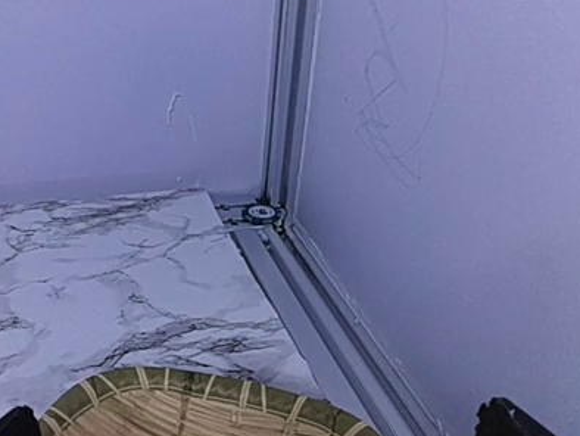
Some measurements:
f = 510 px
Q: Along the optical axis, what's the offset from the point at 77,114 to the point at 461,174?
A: approximately -144 mm
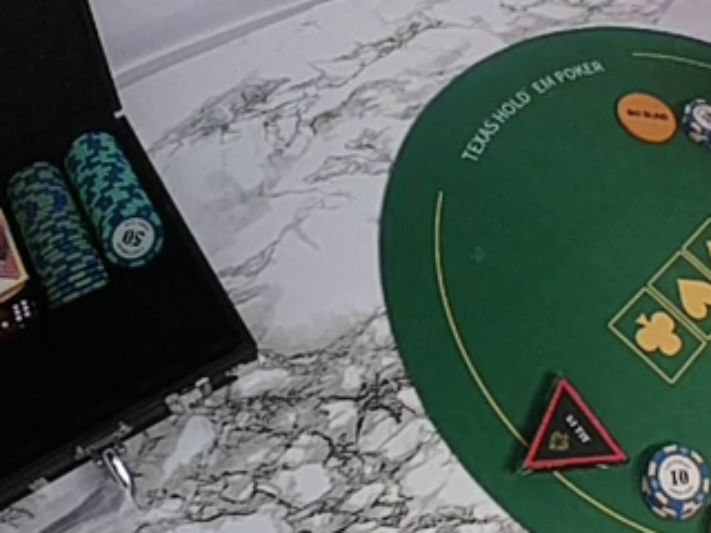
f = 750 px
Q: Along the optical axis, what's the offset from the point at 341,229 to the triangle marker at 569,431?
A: approximately -81 mm
